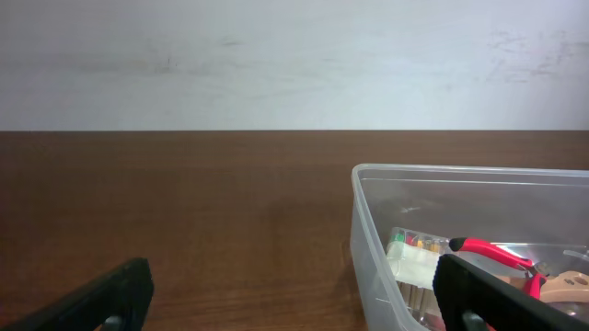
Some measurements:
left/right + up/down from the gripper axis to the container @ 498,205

right by 225 millimetres, down by 112 millimetres

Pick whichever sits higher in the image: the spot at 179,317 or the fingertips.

the fingertips

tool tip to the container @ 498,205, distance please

325 millimetres

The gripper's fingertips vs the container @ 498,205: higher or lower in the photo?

lower

